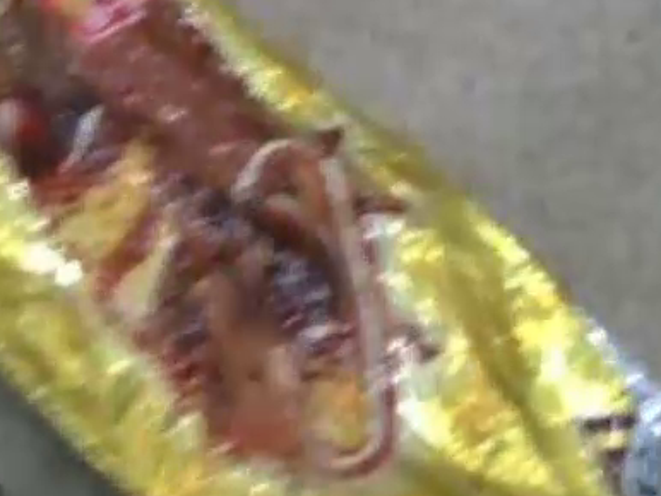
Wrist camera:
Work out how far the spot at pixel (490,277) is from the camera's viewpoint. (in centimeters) ~13.4 centimeters
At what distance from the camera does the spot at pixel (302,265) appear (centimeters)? ~13.2 centimeters
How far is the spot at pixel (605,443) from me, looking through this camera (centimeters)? ~12.6 centimeters
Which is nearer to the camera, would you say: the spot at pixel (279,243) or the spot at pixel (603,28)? The spot at pixel (279,243)
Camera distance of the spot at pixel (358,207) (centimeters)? ~13.6 centimeters
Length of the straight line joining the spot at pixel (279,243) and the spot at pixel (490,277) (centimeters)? ~3.3 centimeters
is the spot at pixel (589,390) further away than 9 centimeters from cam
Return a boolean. True
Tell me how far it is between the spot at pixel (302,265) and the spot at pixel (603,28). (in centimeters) ~7.5 centimeters
